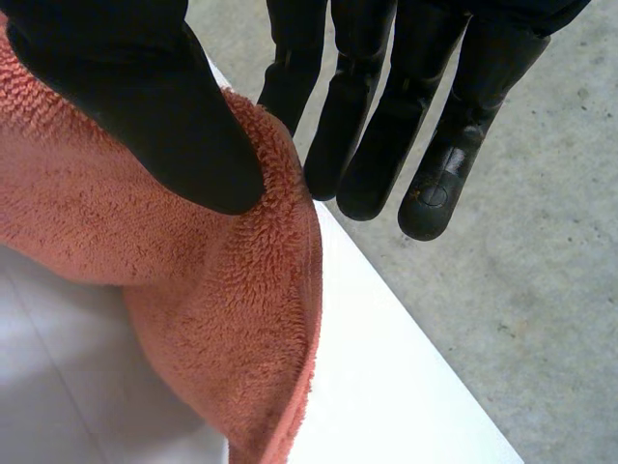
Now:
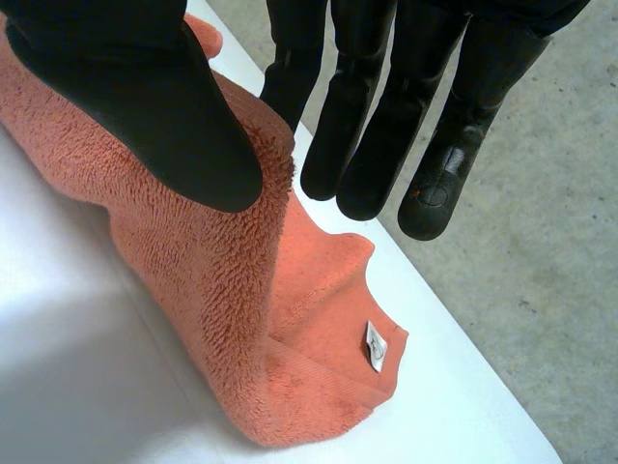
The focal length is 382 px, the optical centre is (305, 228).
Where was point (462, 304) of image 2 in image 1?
[440, 329]
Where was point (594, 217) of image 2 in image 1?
[569, 239]
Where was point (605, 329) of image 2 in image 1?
[584, 353]
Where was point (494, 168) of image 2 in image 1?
[470, 190]
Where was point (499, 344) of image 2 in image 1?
[479, 370]
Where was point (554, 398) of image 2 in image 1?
[535, 426]
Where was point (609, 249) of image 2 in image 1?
[585, 272]
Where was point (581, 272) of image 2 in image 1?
[559, 295]
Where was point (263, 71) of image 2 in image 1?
[235, 88]
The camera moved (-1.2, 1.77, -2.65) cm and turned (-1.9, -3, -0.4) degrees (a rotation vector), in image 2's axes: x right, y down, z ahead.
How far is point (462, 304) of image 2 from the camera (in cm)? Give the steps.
Match in image 1: (440, 329)
Lens distortion: small
Corrected for the turn = (440, 329) rotated by (1.9, 3, 0.4) degrees = (461, 318)
Parallax in y = 318 - 304 = 14 px
Pixels from centre = 318 - 228 = 90 px
Depth = (focal length * move down - pixels from centre * move ahead) / parallax = (382 * 1.77 - 90 * (-2.65)) / 14 = (676.14 - (-238.5)) / 14 = 914.64 / 14 = 65.3 cm
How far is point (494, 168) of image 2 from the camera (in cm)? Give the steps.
Match in image 1: (470, 190)
Lens distortion: small
Corrected for the turn = (470, 190) rotated by (1.9, 3, 0.4) degrees = (495, 177)
Parallax in y = 177 - 168 = 9 px, too small to triangulate
Depth by eye ~ 61.1 cm
